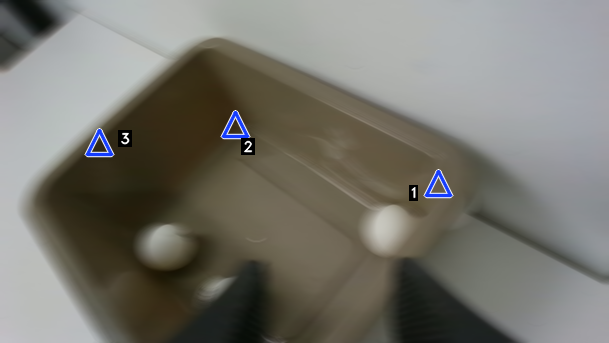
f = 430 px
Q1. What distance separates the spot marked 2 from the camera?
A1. Roughly 461 mm.

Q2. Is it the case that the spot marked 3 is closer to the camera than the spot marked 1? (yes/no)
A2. No

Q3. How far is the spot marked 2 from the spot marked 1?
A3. Just about 260 mm.

